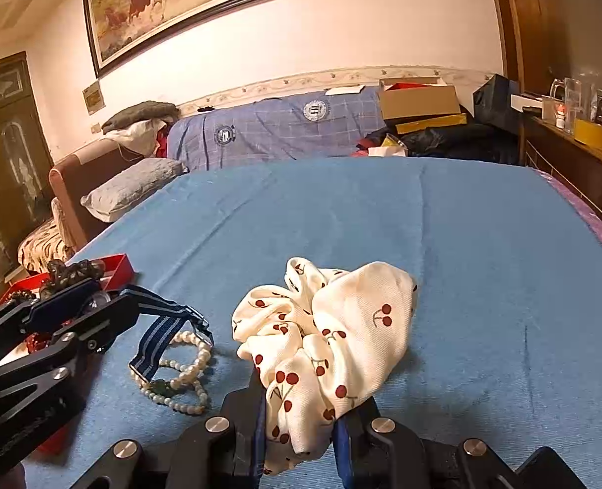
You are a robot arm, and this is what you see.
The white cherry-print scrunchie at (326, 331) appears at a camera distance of 9.7 cm.
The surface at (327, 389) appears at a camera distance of 8.3 cm.
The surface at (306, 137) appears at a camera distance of 159.0 cm.
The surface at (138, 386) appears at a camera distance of 20.5 cm.
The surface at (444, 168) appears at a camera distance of 52.2 cm.
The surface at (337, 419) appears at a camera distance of 8.0 cm.
